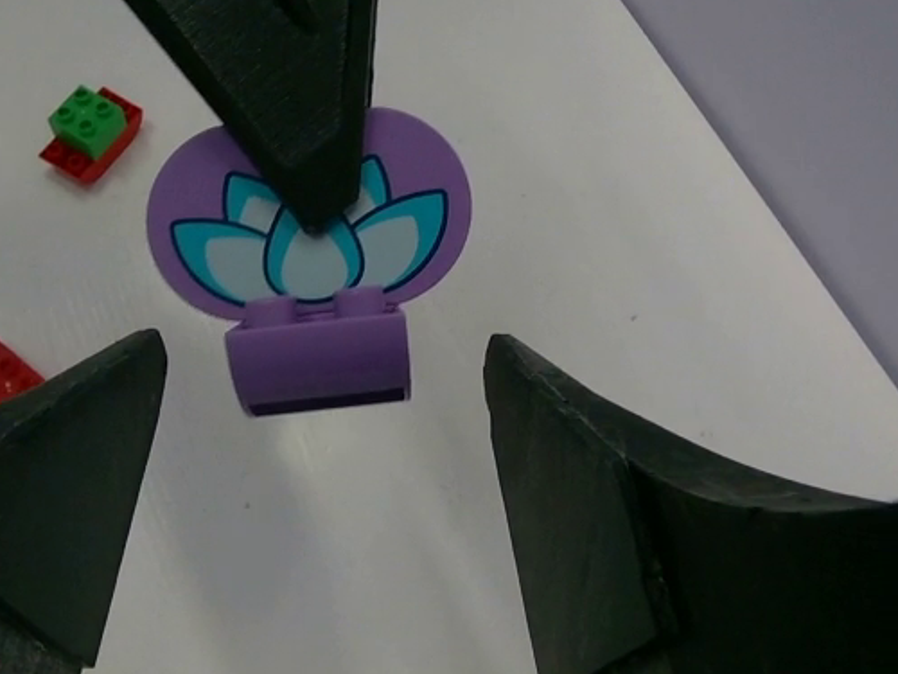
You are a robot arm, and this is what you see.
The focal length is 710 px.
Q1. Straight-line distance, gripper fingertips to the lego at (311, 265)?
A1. 2.2cm

